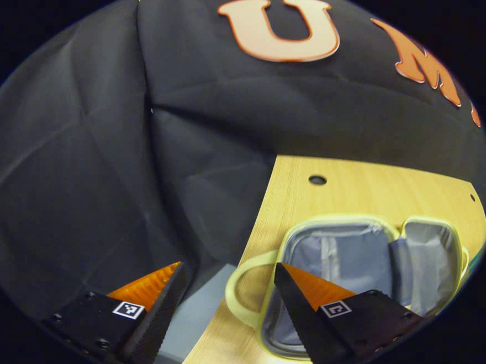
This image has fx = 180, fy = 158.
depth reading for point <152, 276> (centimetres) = 10.4
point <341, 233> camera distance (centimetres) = 24.9
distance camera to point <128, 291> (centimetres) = 7.7
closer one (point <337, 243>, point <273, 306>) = point <273, 306>
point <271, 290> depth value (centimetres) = 16.8
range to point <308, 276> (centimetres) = 11.3
